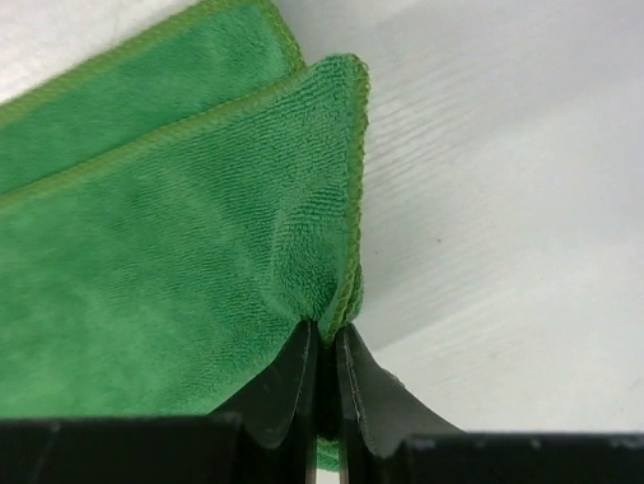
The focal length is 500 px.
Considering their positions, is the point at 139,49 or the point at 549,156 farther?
the point at 549,156

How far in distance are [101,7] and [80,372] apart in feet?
0.469

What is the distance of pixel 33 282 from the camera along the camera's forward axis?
0.193 metres

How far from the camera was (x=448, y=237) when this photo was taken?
0.202m

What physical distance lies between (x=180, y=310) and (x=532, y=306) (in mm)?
154

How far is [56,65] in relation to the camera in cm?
16.3

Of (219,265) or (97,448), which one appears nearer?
(97,448)

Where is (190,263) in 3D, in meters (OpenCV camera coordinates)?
(-0.051, 0.008, 0.194)

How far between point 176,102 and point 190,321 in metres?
0.087

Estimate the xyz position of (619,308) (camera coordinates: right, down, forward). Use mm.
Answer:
(138, 31, 227)

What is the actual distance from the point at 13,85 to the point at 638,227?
0.791 ft

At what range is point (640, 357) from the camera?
242 mm

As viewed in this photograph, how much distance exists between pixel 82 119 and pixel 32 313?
0.272 ft

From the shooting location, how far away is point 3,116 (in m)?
0.167

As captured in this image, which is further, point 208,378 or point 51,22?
point 208,378

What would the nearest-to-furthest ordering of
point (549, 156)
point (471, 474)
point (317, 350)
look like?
point (471, 474) < point (317, 350) < point (549, 156)

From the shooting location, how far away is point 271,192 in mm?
182

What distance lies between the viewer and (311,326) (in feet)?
0.445

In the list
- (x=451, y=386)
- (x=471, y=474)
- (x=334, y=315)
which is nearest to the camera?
(x=471, y=474)

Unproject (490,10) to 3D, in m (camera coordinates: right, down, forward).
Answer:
(0.055, -0.075, 0.166)

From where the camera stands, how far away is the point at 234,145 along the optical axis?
6.88 inches

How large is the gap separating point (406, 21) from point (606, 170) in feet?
0.326

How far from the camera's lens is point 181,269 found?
0.195 m
